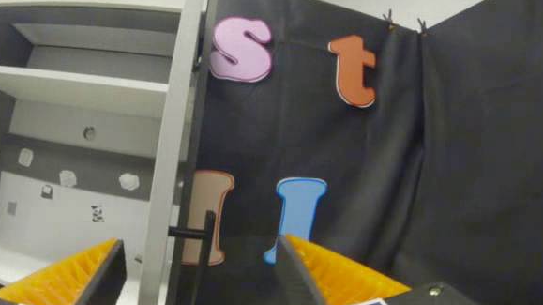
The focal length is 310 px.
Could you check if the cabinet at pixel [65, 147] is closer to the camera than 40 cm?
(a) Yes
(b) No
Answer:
(b) No
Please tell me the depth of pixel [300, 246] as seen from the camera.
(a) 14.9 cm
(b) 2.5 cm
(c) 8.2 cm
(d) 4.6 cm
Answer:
(a) 14.9 cm
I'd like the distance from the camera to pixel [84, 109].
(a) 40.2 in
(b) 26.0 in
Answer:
(b) 26.0 in
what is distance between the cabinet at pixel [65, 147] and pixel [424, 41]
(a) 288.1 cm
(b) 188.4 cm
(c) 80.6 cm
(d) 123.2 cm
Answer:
(d) 123.2 cm
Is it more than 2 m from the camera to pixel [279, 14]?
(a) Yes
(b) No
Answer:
(b) No
